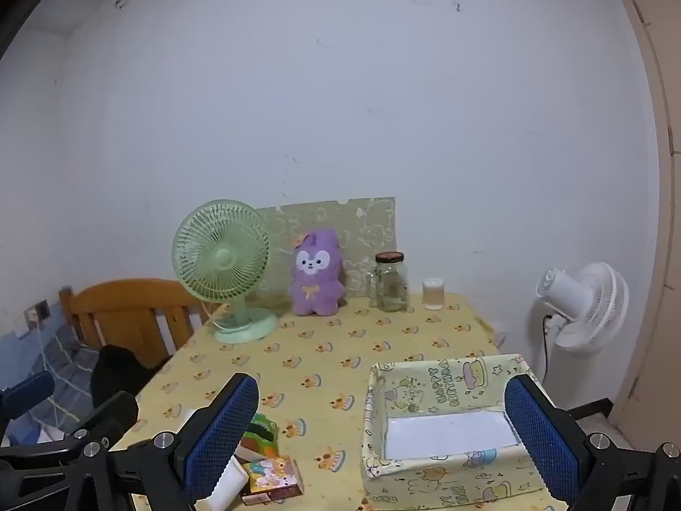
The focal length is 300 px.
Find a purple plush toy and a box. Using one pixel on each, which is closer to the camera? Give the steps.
Purple plush toy: at (317, 290), depth: about 73.0 cm
Box: at (440, 411), depth: about 37.0 cm
Comparison: 37.0 < 73.0
Answer: box
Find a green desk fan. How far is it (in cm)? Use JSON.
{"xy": [220, 251], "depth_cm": 51.5}
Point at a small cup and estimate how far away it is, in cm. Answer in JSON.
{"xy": [432, 301], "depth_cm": 75.1}
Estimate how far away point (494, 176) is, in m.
0.75
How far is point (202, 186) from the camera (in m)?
0.72
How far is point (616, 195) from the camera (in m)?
0.76
